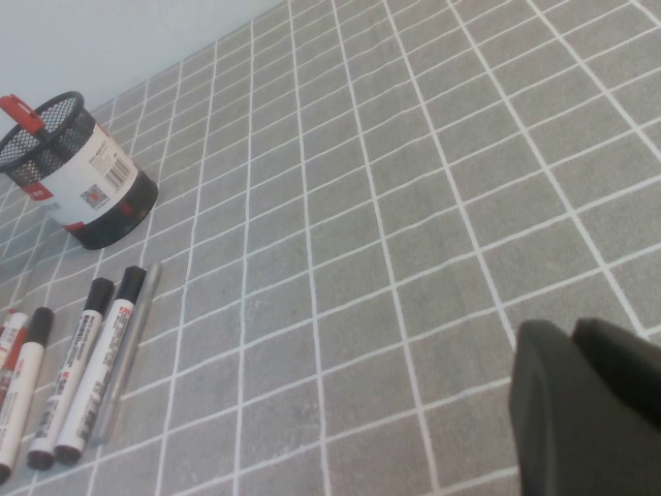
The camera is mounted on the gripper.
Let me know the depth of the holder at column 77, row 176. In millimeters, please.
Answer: 488 millimetres
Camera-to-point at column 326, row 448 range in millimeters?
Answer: 291 millimetres
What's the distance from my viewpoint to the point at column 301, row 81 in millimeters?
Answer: 561 millimetres
